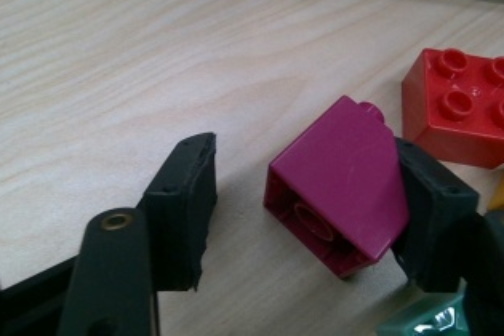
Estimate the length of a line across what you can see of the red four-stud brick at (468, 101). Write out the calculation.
Physical size ~ 3.5 cm
Endpoints: (468, 55), (468, 164)
Size in the image = 164 - 55 = 109 px
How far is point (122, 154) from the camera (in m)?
0.12
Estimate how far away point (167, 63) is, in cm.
13.4
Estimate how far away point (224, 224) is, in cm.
10.7
